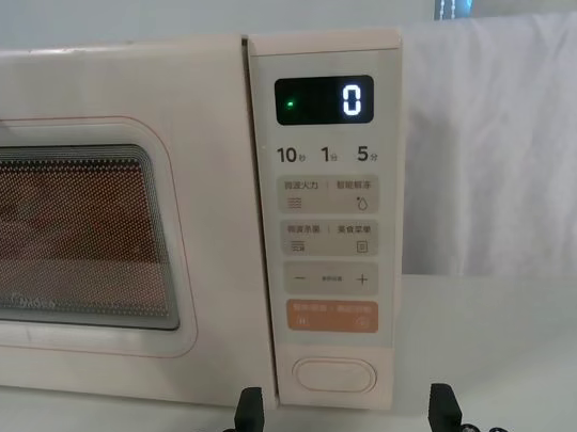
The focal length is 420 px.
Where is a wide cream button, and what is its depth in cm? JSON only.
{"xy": [336, 376], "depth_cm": 29.0}
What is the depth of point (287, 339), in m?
0.283
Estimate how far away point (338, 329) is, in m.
0.275
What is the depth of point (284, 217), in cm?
25.1
